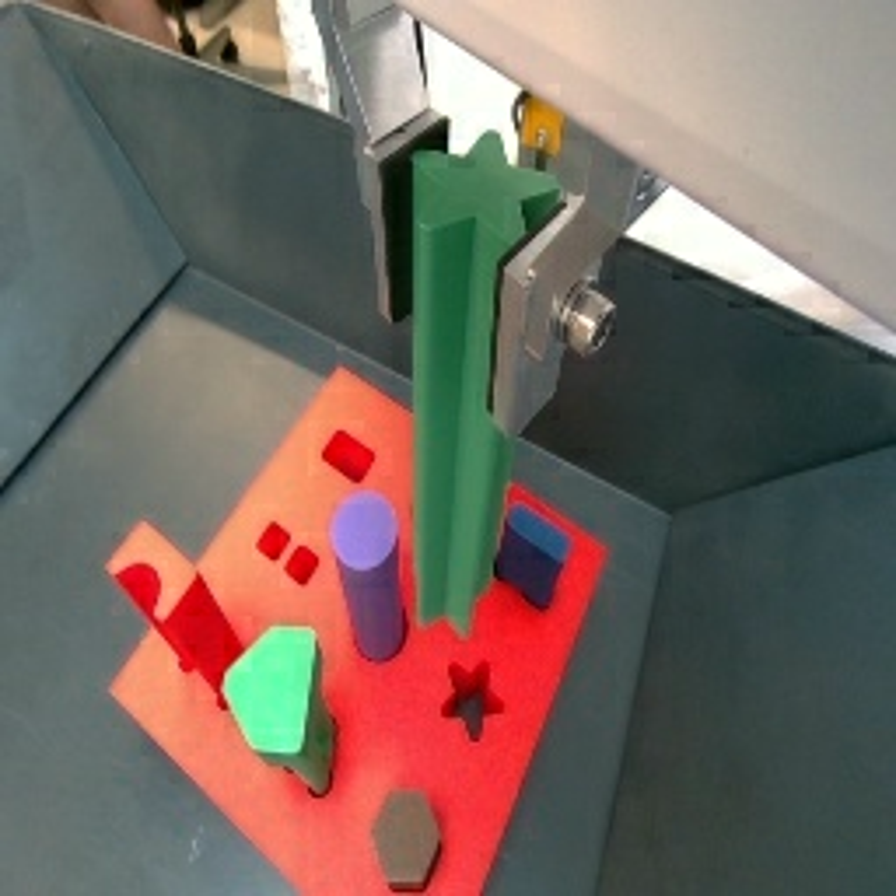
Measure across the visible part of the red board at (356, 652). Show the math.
Actual span ≈ 22.6 cm
Edge pixels: (209, 550), (523, 768)
Span in pixels = √((523 - 209)² + (768 - 550)²) = 382 px
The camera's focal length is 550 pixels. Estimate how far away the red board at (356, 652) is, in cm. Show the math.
Depth = focal length · actual span / span in pixels = 550 · 22.6 / 382 = 32.5 cm
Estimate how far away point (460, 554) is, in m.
0.19
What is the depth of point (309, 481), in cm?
39.1
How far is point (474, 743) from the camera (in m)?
0.32
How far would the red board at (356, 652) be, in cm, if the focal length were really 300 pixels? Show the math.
Depth = focal length · actual span / span in pixels = 300 · 22.6 / 382 = 17.7 cm
